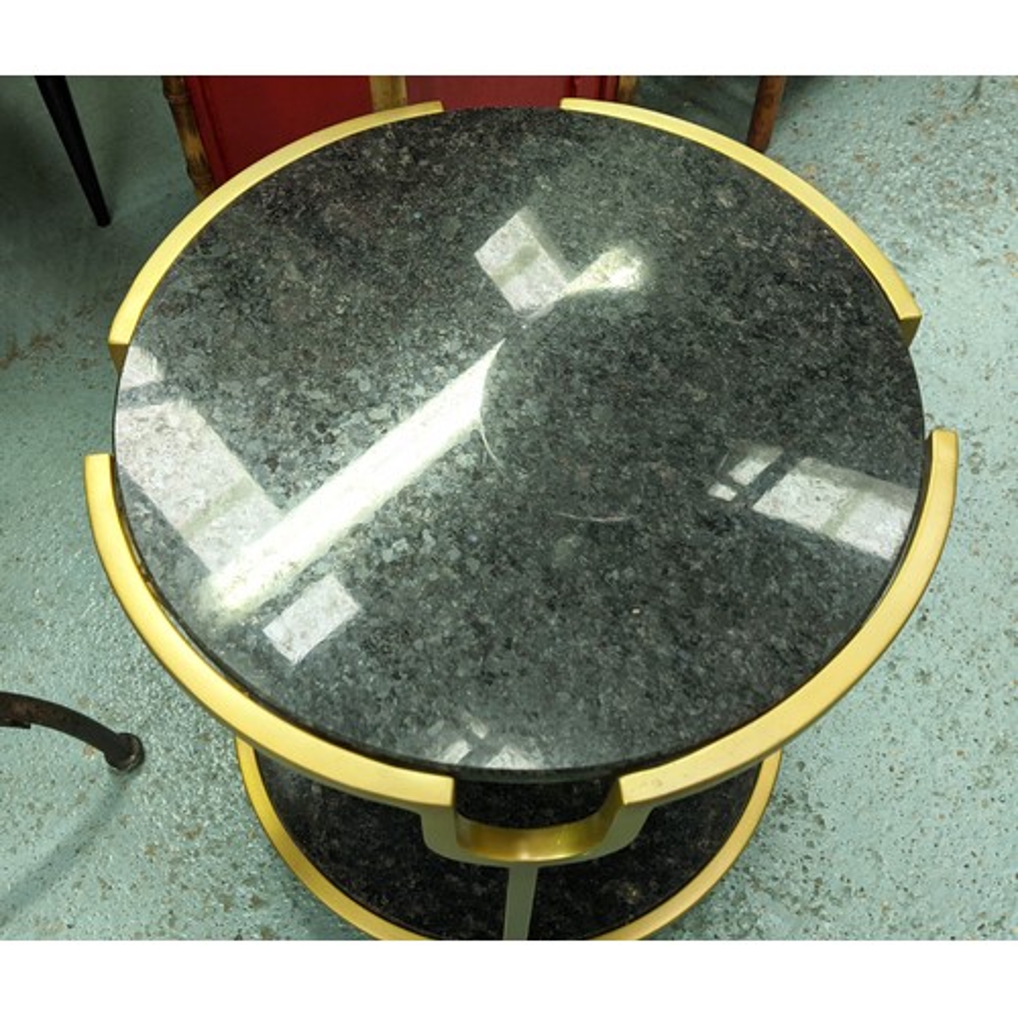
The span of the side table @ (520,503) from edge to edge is 22.4 inches.
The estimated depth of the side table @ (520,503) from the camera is 46.2 inches.
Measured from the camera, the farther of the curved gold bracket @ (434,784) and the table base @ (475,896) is the table base.
